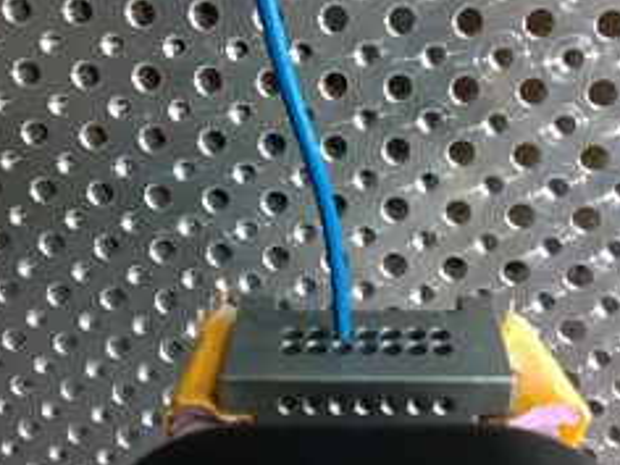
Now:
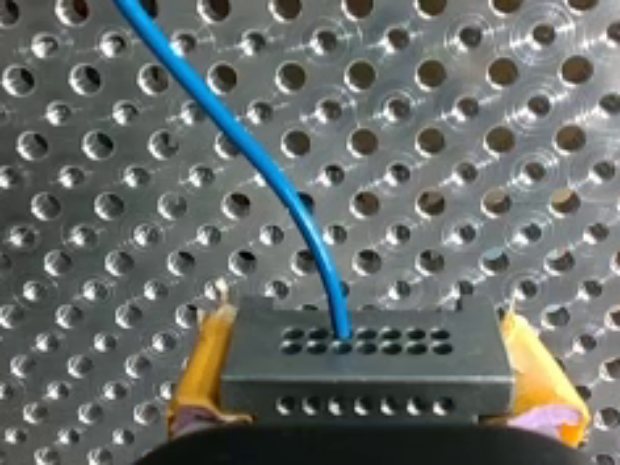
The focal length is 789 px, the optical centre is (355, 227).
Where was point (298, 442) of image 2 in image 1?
on the gripper
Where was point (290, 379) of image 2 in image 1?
moved
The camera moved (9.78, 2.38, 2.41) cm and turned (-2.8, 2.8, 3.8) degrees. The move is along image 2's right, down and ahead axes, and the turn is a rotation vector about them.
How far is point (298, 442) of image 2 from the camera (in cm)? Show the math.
Same point in image 1: it moves with the camera, so can't triangulate
Depth by eye ≈ 8.8 cm
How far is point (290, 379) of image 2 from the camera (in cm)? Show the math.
Same point in image 1: it moved, so can't triangulate
Depth by eye ≈ 11.8 cm
